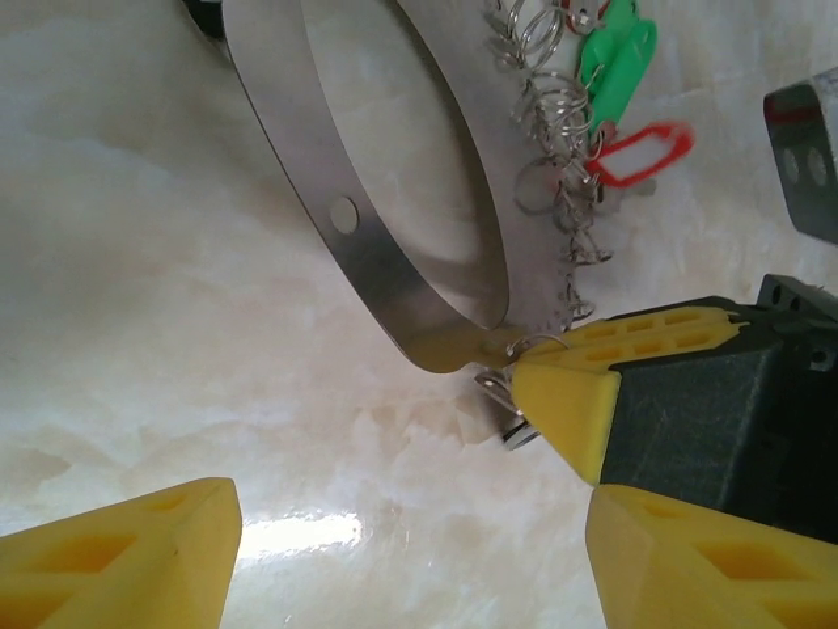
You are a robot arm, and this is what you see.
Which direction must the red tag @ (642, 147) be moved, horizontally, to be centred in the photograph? left
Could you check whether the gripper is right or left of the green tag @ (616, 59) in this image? left
